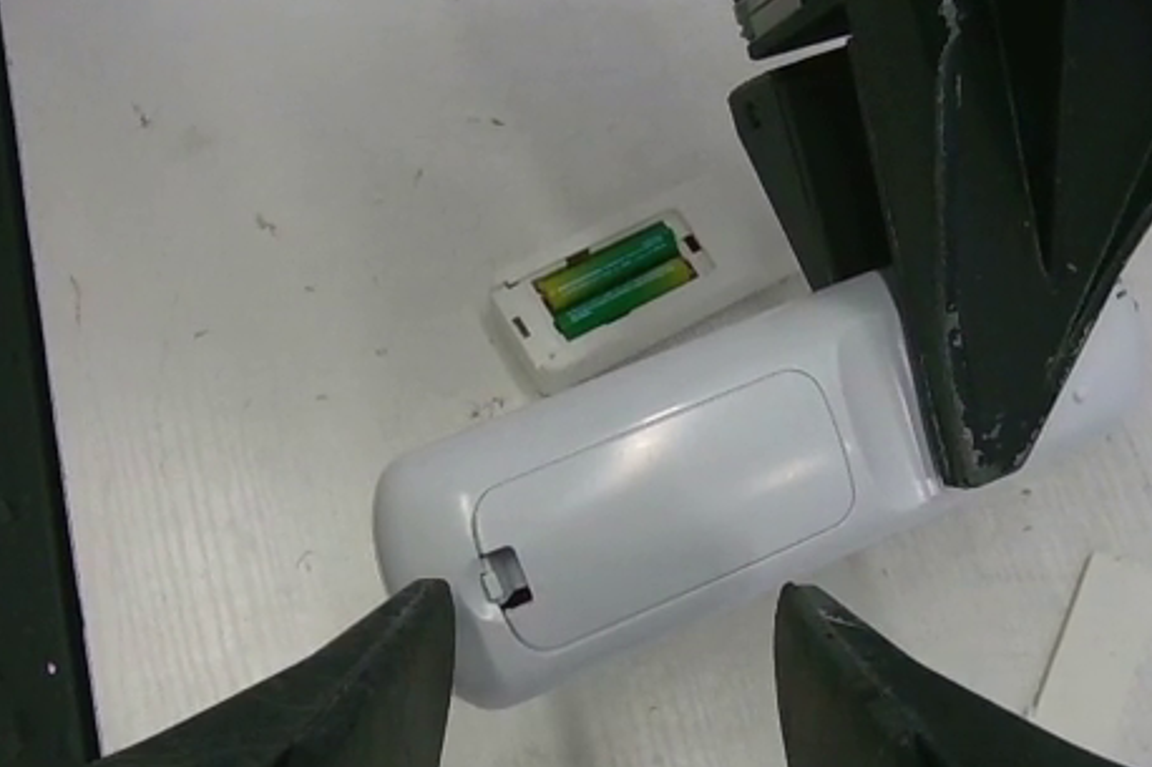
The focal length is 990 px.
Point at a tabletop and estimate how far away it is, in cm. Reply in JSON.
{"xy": [260, 187], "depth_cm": 30.1}
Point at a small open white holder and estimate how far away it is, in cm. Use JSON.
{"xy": [516, 313], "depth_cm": 28.1}
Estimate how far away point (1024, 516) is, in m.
0.304
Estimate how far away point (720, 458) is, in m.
0.157
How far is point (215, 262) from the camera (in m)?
0.292
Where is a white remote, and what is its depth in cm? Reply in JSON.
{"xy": [743, 484], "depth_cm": 15.7}
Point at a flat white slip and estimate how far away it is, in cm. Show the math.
Location: (1110, 634)
Edge pixels: (1059, 635), (1139, 665)
Apparent size = √((1139 − 1059)² + (665 − 635)²) = 85 px
Physical size ≈ 2.6 cm
Depth = focal length × physical size / apparent size = 990 × 2.6 / 85 = 30.3 cm
